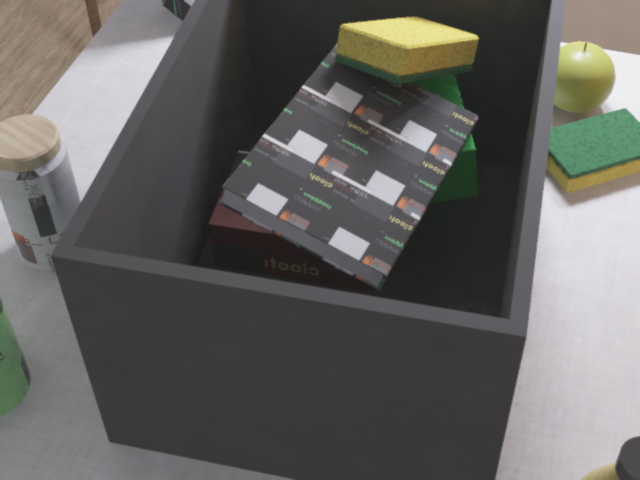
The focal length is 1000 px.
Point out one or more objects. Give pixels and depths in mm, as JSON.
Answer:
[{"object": "book", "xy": [350, 168], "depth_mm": 747}]

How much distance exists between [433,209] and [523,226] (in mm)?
319

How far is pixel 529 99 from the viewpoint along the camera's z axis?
3.083ft

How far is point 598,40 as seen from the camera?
4.352 feet

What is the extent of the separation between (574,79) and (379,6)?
238mm

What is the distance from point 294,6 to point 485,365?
1.468 ft

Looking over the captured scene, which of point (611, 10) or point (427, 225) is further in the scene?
point (611, 10)

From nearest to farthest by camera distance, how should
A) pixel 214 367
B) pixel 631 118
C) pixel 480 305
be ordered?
pixel 214 367, pixel 480 305, pixel 631 118

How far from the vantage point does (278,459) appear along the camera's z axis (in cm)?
75.2

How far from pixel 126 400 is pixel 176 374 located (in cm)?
6.5

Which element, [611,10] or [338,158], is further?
[611,10]

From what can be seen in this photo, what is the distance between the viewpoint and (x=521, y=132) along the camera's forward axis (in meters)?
0.970

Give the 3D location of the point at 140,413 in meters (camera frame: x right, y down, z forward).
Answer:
(-0.135, 0.130, 0.750)

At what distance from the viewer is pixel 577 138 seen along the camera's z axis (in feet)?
3.271

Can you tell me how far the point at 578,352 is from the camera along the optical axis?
2.779 feet

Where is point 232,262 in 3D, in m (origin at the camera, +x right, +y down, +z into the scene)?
(-0.080, 0.020, 0.907)

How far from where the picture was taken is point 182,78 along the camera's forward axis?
79.6 cm

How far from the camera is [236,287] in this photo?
61.3 centimetres
